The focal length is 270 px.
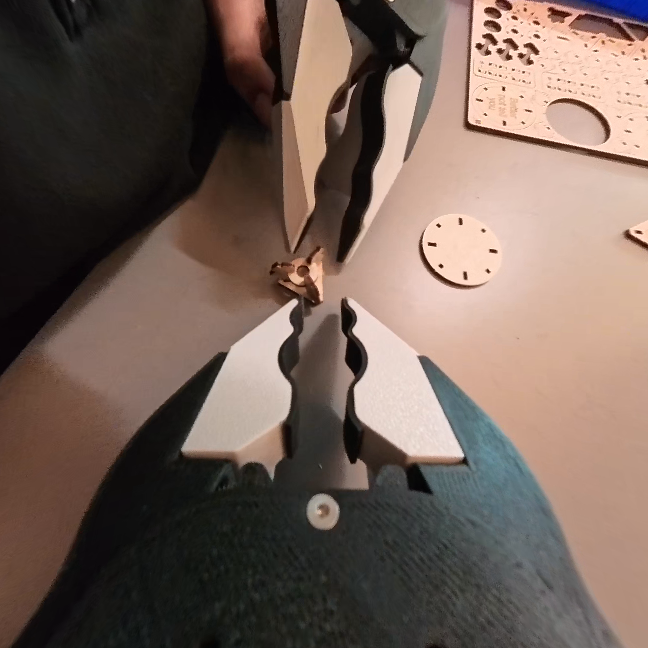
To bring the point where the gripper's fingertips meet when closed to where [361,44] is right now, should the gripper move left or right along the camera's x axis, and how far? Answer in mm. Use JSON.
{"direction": "right", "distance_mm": 19}

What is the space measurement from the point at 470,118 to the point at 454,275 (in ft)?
0.46

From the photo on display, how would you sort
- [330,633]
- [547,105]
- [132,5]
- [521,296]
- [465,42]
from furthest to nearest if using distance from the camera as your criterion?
[465,42]
[547,105]
[521,296]
[132,5]
[330,633]

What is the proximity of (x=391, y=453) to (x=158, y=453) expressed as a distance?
0.06 meters

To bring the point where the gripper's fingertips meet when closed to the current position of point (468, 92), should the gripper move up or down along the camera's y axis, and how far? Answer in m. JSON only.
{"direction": "up", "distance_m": 0.178}

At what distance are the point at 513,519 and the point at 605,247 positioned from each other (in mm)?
227

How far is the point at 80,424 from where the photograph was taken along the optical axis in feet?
0.44

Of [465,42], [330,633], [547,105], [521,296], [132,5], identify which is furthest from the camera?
[465,42]

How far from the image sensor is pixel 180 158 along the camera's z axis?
16.5cm

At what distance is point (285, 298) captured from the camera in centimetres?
16.2

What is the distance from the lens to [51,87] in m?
0.10

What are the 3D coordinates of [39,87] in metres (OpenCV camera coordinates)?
(-0.107, -0.089, 0.102)

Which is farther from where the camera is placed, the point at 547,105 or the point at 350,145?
the point at 547,105

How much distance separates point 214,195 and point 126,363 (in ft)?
0.38

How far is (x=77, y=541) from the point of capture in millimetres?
49

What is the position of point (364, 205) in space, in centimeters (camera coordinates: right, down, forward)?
(2.3, -6.5, 15.0)

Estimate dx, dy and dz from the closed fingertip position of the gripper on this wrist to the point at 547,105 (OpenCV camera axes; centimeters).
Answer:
(18.5, -16.6, 7.2)

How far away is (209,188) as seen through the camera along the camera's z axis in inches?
7.14

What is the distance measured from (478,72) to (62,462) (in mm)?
392

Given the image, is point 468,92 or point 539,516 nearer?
point 539,516

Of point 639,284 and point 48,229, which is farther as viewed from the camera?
point 639,284

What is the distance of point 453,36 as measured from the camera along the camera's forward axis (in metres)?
0.25

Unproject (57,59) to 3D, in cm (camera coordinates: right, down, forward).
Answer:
(-10.3, -10.2, 10.5)

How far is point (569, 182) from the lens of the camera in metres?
0.20

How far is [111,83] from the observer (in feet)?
0.40

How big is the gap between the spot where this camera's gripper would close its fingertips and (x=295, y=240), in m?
0.03

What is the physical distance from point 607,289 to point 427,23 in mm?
189
